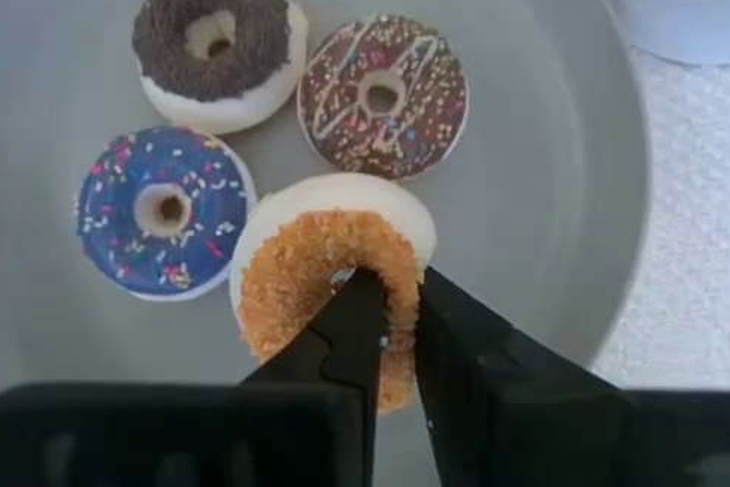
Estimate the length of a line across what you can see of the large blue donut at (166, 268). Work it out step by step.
Physical size ≈ 4.5 cm
Opposite edges: (129, 292), (191, 132)
Size in pixels = √((191 − 129)² + (292 − 132)²) = 172 px
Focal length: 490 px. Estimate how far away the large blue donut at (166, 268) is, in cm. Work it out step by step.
Distance = focal length × physical size ÷ size in pixels = 490 × 4.5 ÷ 172 = 12.8 cm
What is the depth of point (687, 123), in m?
0.15
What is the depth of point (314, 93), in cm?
13.6
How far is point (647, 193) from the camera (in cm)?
12.9
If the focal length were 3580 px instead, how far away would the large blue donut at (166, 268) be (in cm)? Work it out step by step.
Distance = focal length × physical size ÷ size in pixels = 3580 × 4.5 ÷ 172 = 93.7 cm
